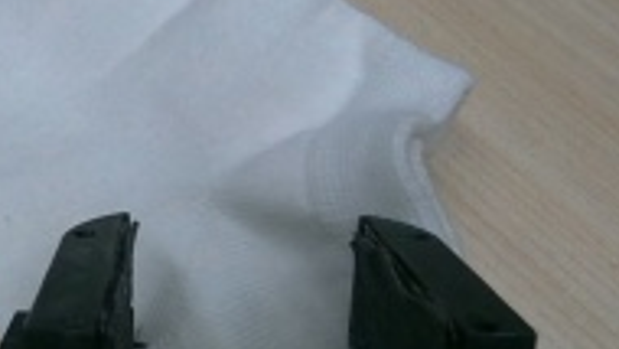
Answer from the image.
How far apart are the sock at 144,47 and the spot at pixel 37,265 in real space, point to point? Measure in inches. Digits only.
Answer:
1.9
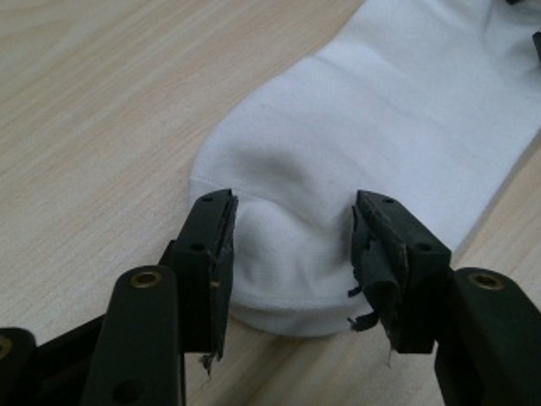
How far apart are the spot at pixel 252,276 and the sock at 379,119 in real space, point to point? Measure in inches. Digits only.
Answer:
2.8
